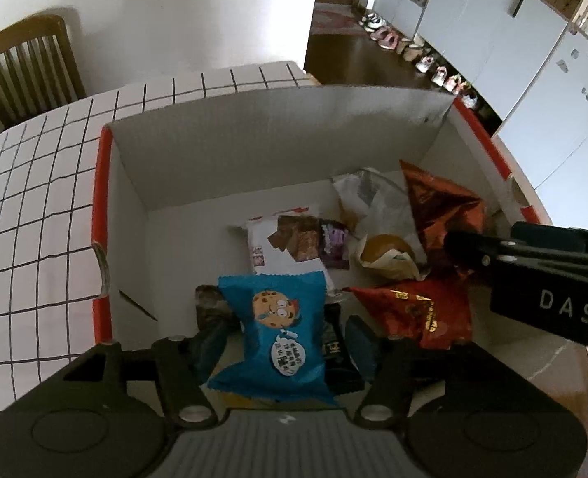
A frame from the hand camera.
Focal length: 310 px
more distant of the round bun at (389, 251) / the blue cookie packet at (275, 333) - The round bun.
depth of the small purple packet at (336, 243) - 25cm.
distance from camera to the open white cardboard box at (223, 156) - 22cm.
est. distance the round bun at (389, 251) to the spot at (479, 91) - 191cm.
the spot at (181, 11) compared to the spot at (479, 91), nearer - The spot at (181, 11).
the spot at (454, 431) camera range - 5cm.
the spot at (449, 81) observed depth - 168cm.
